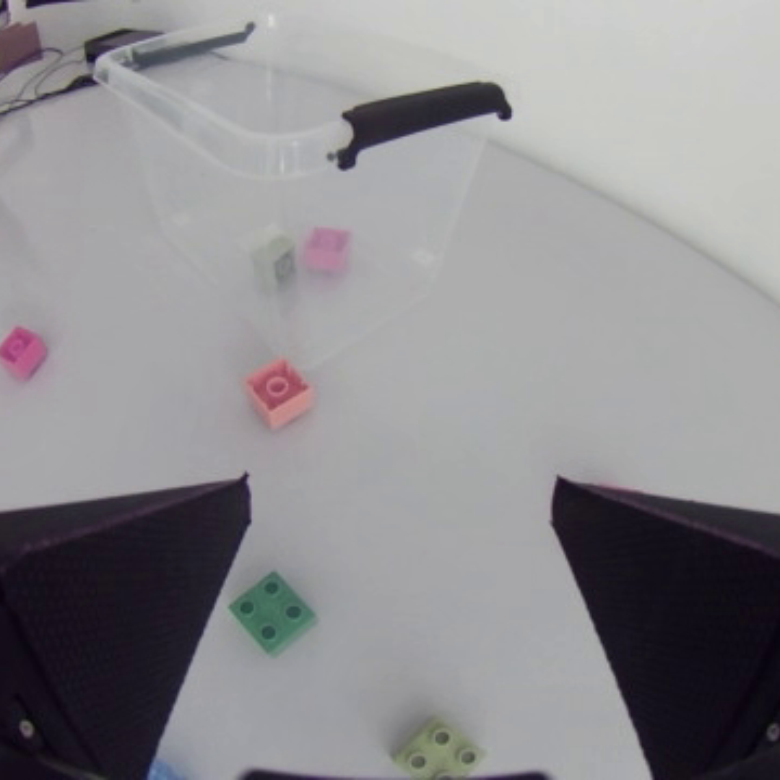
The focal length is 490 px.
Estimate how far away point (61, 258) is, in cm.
37.8
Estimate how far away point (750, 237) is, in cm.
45.4
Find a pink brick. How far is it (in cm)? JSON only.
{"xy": [276, 386], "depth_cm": 29.7}
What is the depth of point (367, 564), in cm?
25.0
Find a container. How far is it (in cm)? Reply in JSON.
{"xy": [352, 148], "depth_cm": 18.7}
